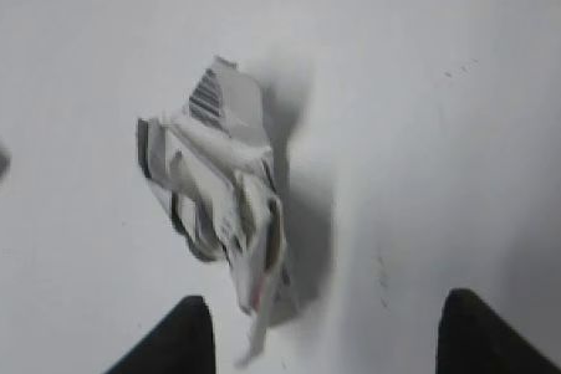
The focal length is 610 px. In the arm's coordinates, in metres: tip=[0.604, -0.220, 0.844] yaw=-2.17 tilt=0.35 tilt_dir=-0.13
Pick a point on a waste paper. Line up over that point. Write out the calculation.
Waste paper: pixel (222, 205)
Spot straight below the gripper: (355, 279)
Error right in the image ≈ -0.038 m
Error up in the image ≈ 0.022 m
Image right, in the arm's axes = (cos(yaw), sin(yaw)) = (cos(-2.17), sin(-2.17)) = (-0.564, -0.826)
Image up, in the arm's axes = (-sin(yaw), cos(yaw)) = (0.826, -0.564)
Move = error right × image right + error up × image up = -0.038 × (-0.564, -0.826) + 0.022 × (0.826, -0.564) = (0.040, 0.019) m
New position = tip + move = (0.604, -0.220) + (0.040, 0.019) = (0.644, -0.201) m
Length of the move = √(0.040² + 0.019²) = 0.044 m
Lined up before the move (within 0.02 m)? 0.044 ≥ 0.02, so no
